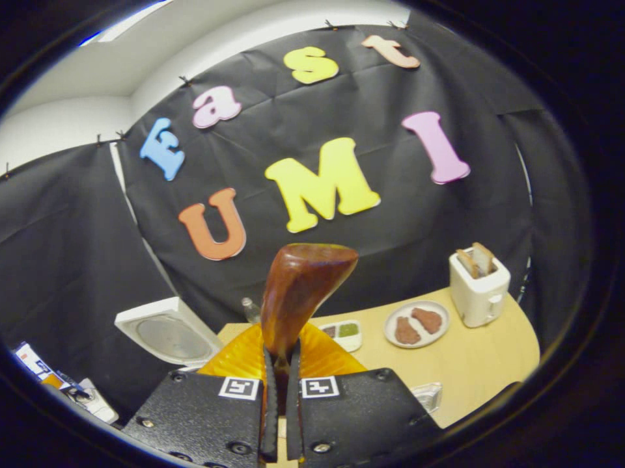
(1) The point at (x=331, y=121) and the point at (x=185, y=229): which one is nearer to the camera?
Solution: point at (x=331, y=121)
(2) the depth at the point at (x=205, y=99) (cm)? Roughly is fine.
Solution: 67
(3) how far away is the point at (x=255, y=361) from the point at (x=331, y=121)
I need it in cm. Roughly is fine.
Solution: 81
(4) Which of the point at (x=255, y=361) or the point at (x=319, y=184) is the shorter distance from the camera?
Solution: point at (x=255, y=361)
